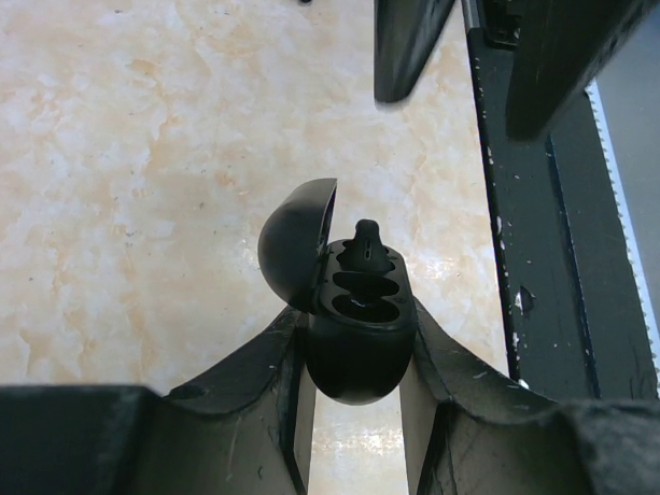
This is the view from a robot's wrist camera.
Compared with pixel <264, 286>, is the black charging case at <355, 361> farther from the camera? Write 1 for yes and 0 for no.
0
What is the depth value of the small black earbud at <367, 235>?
Maybe 12.6 cm.
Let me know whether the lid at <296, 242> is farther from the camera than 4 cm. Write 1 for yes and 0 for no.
1
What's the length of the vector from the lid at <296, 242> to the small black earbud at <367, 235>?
They're about 3.5 cm apart.
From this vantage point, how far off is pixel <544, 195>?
It's about 38.3 cm away.
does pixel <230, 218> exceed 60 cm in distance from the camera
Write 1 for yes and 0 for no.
0
